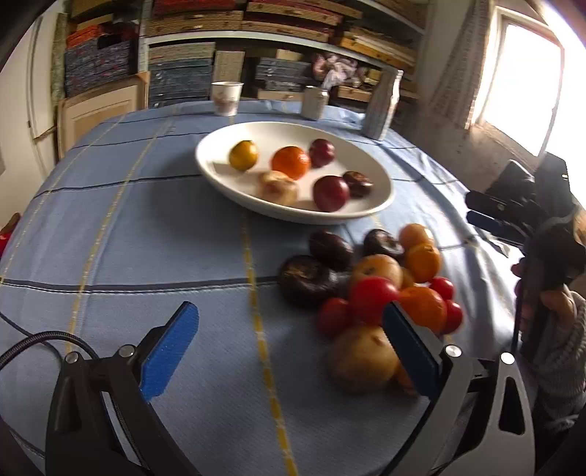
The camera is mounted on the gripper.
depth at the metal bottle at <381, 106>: 18.2 inches
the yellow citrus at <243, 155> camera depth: 9.7 inches
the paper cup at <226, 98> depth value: 17.2 inches
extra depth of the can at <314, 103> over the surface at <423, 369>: 17.1 inches
